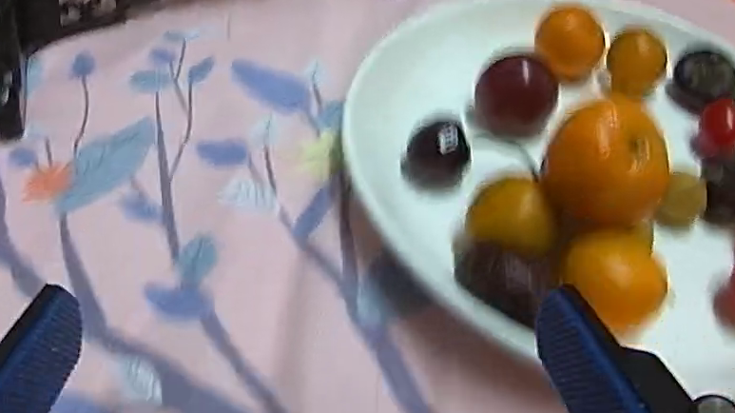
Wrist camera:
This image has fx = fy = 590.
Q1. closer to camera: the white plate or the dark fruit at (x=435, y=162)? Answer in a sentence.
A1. Weighing the white plate against the dark fruit at (x=435, y=162) for camera distance, the nearer is the dark fruit.

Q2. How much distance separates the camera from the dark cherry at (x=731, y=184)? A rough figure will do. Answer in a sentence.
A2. From the lens, the dark cherry at (x=731, y=184) is about 0.20 m away.

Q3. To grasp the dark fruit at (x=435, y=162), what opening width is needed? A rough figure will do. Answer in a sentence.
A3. The dark fruit at (x=435, y=162) is approximately 0.03 m in width.

